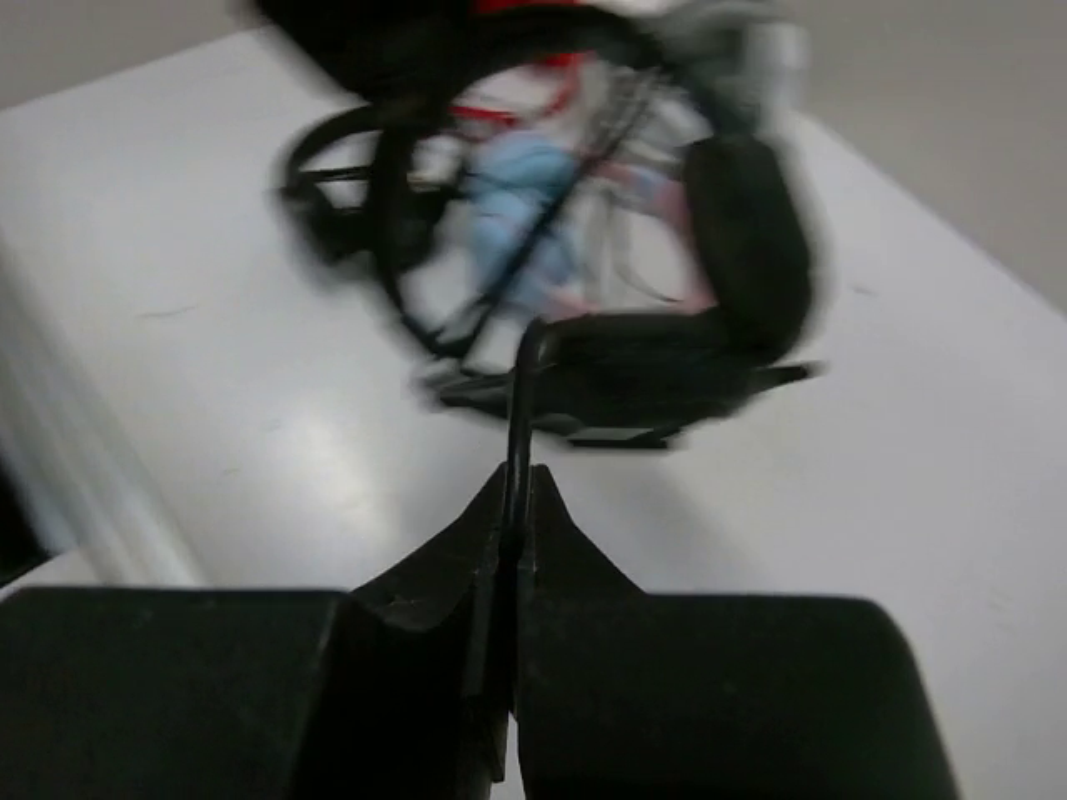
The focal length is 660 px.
### Would cropping away the left half of this picture keep the padded ear cup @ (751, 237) in view?
(A) yes
(B) no
A

### To approach the padded ear cup, should a gripper at the image's centre head left or right in the picture?
(A) left
(B) right
B

